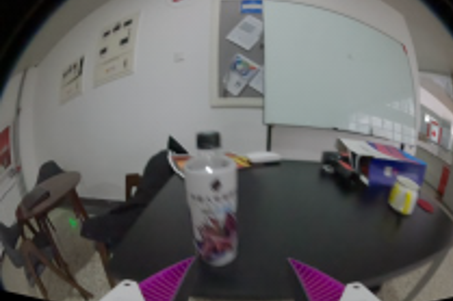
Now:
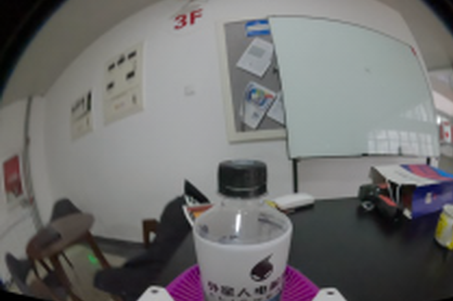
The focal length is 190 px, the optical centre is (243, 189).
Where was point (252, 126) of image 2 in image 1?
[234, 93]
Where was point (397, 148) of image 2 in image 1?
[369, 129]
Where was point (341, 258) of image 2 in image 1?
[295, 199]
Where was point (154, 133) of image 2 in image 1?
[141, 95]
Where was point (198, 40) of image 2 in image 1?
[193, 12]
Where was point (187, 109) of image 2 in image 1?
[174, 74]
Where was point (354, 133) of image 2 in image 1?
[327, 108]
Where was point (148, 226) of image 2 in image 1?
[131, 180]
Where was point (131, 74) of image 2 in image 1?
[124, 41]
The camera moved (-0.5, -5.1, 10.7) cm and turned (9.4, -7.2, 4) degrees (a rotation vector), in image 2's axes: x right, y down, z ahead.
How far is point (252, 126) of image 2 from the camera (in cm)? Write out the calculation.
Match in image 1: (234, 93)
Lens distortion: too large to triangulate
Estimated depth ≈ 128.2 cm
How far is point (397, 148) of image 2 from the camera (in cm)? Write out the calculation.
Match in image 1: (369, 129)
Lens distortion: too large to triangulate
Estimated depth ≈ 78.5 cm
